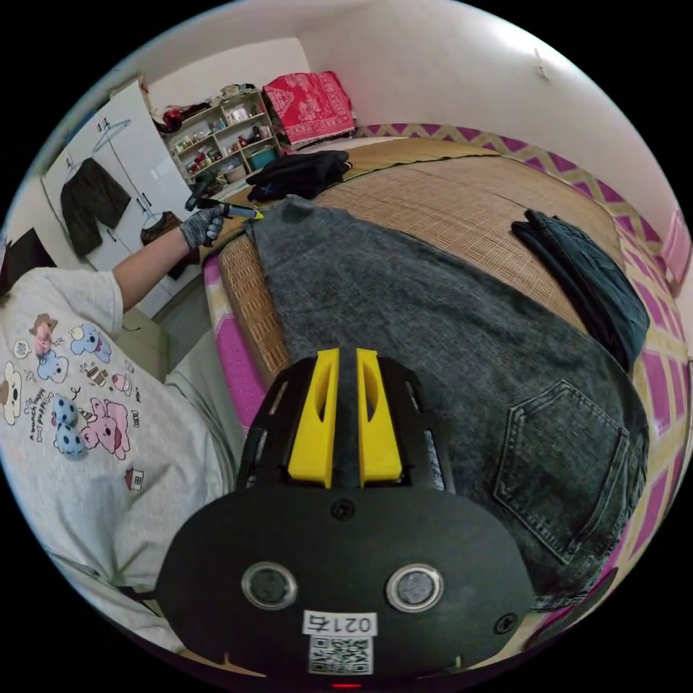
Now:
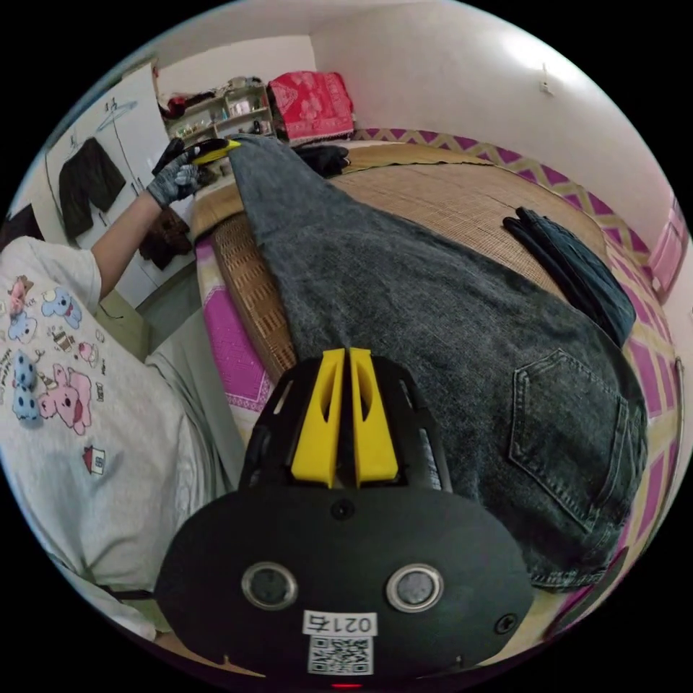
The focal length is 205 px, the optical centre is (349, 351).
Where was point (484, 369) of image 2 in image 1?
[478, 406]
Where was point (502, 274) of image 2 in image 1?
[508, 296]
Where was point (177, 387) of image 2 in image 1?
[198, 404]
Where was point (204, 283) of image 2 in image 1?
[214, 309]
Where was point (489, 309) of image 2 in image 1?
[492, 339]
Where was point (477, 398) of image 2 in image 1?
[469, 438]
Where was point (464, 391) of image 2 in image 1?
[457, 431]
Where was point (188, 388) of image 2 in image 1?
[206, 408]
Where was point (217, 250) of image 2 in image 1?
[224, 274]
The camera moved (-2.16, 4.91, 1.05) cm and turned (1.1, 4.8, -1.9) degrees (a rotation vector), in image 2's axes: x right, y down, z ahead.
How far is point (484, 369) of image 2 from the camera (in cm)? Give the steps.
Match in image 1: (478, 406)
Lens distortion: too large to triangulate
Depth by eye ≈ 19.1 cm
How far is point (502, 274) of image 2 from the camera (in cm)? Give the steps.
Match in image 1: (508, 296)
Lens distortion: too large to triangulate
Depth by eye ≈ 25.3 cm
